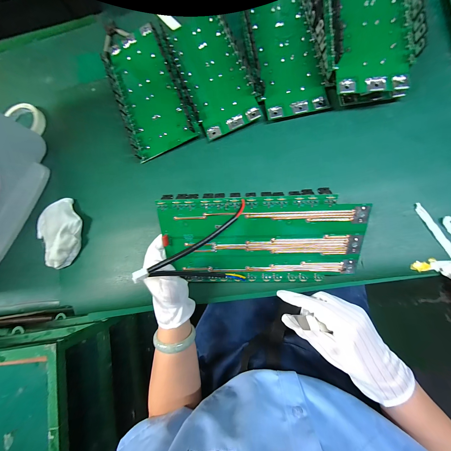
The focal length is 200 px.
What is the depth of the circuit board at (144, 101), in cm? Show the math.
Opposite edges: (114, 27), (164, 153)
Real size ≈ 28.1 cm
Size in pixels = √((164 − 114)² + (153 − 27)²) = 136 px
Distance = focal length × real size ÷ size in pixels = 200 × 28.1 ÷ 136 = 41.3 cm
